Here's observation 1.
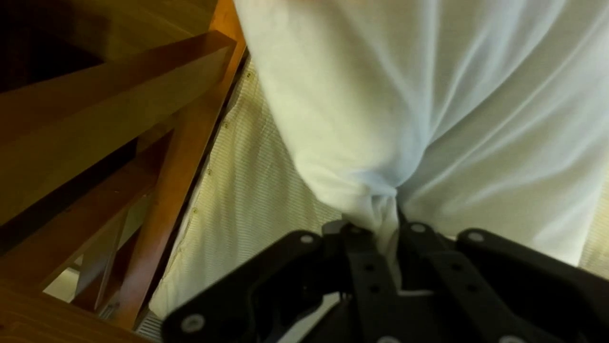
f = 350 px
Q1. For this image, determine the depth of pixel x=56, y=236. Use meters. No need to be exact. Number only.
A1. 0.53

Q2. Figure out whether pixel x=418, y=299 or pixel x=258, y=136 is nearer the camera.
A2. pixel x=418, y=299

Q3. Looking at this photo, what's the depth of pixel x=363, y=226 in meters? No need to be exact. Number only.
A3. 0.13

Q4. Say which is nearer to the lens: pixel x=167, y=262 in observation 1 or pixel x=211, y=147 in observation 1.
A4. pixel x=211, y=147 in observation 1

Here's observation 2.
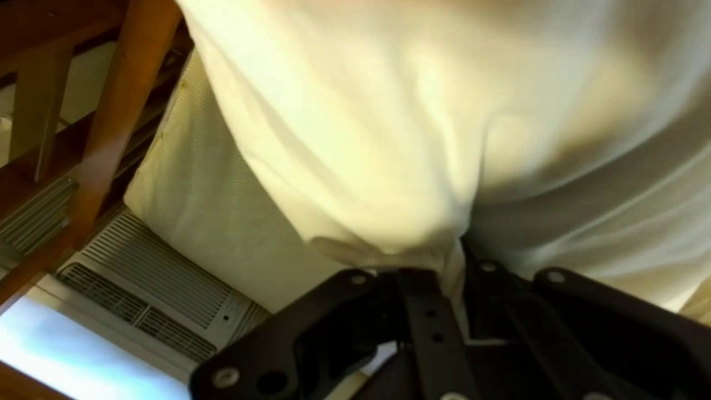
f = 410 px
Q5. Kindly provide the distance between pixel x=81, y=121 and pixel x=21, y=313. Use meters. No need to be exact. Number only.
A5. 0.50

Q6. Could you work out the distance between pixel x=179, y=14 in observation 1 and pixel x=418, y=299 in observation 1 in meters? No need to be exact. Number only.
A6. 1.55

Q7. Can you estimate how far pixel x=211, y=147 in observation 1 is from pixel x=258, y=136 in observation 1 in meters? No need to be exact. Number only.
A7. 0.11

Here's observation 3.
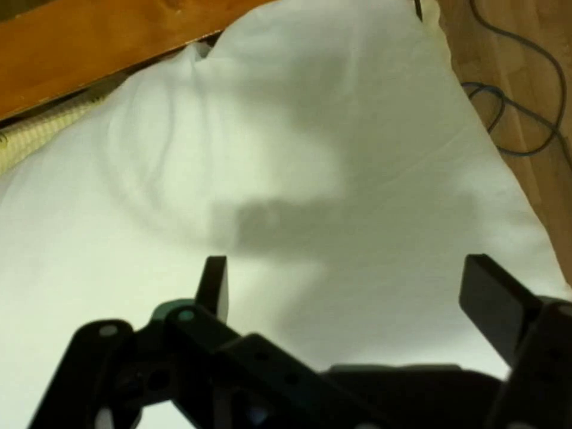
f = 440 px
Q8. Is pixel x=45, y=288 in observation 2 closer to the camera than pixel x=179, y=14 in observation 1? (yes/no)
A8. Yes.

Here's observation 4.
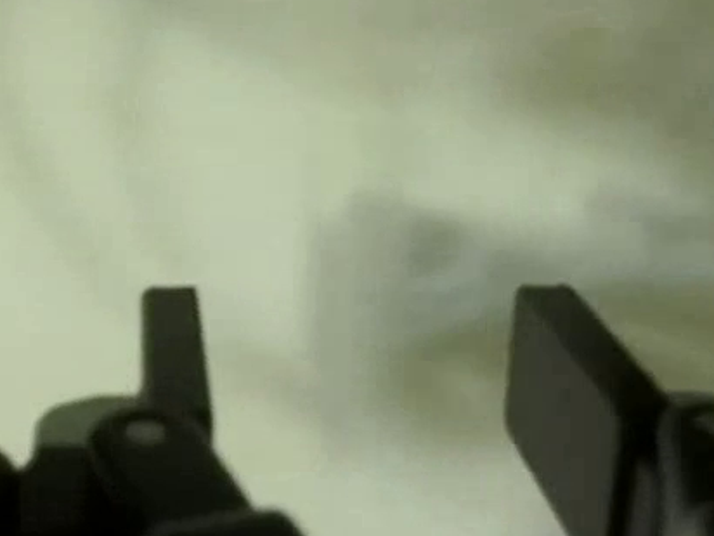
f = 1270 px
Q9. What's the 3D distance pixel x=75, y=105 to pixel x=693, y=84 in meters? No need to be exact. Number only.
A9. 0.15

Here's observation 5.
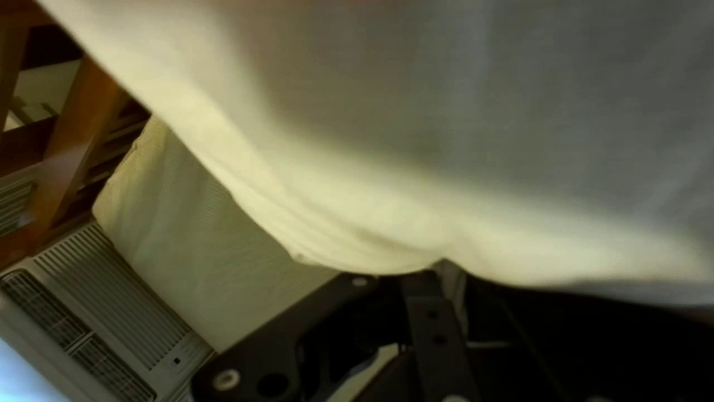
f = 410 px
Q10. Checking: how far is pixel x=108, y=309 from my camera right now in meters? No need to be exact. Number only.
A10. 1.01

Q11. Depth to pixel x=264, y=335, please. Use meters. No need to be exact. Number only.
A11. 0.10

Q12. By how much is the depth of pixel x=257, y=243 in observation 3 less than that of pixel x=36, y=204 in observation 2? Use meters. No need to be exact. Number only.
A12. 0.72

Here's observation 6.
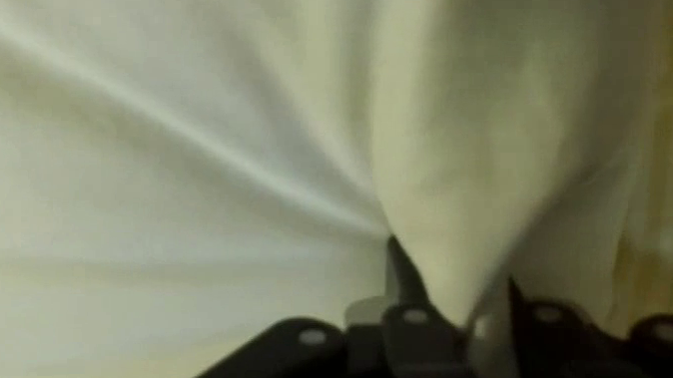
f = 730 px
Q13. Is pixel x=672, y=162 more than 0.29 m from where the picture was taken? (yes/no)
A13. No.

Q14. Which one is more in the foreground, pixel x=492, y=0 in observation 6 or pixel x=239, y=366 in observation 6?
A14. pixel x=239, y=366 in observation 6

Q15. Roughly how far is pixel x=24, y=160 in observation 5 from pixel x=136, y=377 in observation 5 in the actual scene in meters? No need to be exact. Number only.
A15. 0.57

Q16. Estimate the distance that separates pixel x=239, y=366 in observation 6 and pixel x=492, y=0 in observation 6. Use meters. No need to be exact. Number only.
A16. 0.08

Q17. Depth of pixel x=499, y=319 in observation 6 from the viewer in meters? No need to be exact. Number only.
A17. 0.13

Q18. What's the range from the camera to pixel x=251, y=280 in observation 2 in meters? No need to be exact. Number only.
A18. 1.11

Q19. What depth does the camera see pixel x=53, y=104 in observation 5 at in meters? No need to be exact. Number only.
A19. 0.71

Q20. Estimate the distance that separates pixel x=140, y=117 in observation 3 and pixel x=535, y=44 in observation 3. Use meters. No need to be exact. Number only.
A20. 1.30

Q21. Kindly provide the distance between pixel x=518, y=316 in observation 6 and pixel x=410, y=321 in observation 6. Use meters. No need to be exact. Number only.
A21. 0.02

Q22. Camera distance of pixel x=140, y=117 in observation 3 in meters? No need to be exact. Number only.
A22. 0.28

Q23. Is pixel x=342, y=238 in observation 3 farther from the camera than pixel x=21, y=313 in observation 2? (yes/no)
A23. No.

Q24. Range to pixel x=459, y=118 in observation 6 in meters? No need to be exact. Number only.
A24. 0.14

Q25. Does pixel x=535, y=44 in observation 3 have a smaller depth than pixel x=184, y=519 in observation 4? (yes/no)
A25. No.

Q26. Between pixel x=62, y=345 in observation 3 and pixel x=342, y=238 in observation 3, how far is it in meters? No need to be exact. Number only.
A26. 0.21

